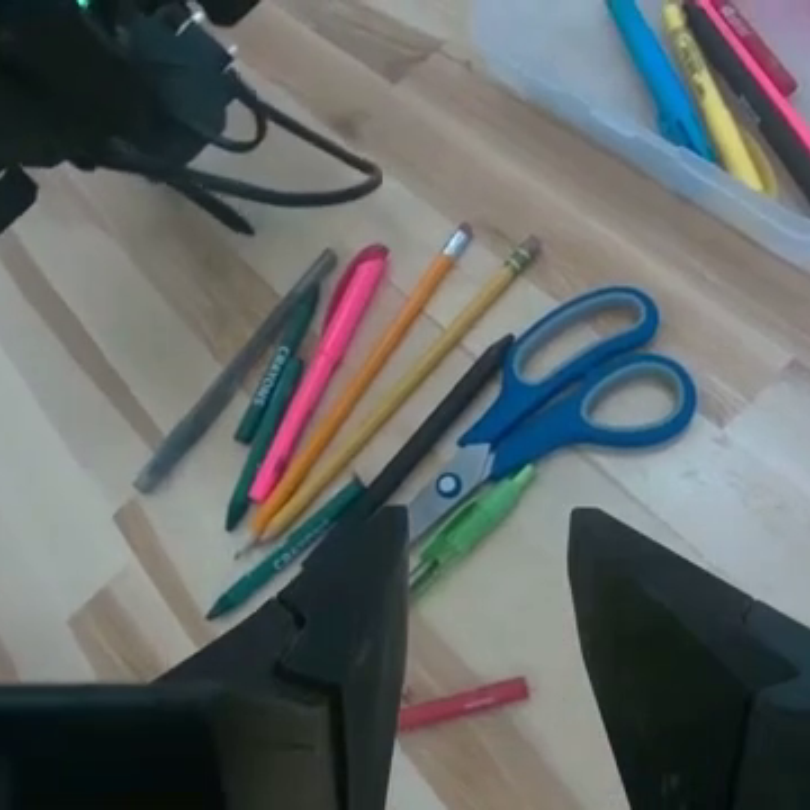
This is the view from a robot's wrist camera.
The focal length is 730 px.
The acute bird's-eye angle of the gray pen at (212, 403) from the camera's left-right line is 51°.
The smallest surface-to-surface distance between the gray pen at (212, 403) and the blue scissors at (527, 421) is 4.4 inches.
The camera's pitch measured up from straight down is 28°.
